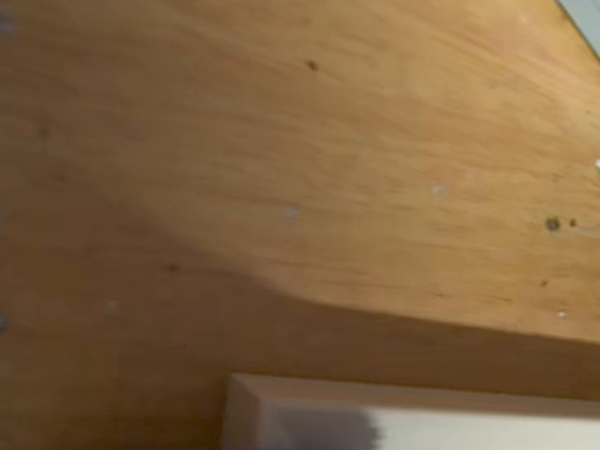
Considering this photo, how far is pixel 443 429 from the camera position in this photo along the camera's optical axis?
106 millimetres

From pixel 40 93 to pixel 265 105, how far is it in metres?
0.041

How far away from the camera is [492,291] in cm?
13.9

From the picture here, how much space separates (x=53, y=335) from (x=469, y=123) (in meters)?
0.101

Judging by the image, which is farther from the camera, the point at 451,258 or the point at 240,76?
the point at 451,258

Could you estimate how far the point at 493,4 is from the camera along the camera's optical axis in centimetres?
13.9

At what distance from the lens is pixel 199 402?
10.9 centimetres

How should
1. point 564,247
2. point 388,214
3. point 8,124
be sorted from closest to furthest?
1. point 8,124
2. point 388,214
3. point 564,247

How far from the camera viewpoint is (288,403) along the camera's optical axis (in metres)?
0.095

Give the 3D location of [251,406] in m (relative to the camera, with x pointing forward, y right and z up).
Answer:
(0.099, -0.009, -0.031)

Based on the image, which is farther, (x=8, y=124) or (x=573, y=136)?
(x=573, y=136)

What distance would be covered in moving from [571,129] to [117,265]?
0.390 feet

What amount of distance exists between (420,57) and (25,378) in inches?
4.02

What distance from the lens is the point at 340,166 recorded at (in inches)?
4.83

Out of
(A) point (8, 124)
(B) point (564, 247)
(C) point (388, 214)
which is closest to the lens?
(A) point (8, 124)

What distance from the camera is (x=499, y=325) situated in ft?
0.460

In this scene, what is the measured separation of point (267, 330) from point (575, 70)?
0.104m

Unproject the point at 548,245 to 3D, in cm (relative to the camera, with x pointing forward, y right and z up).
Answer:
(14.7, 6.6, -0.6)

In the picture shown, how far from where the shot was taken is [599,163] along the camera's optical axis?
15.5cm

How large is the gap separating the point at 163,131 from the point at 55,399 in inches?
1.97

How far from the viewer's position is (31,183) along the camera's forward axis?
99mm

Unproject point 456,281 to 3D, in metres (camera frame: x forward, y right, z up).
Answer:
(0.135, 0.039, -0.014)
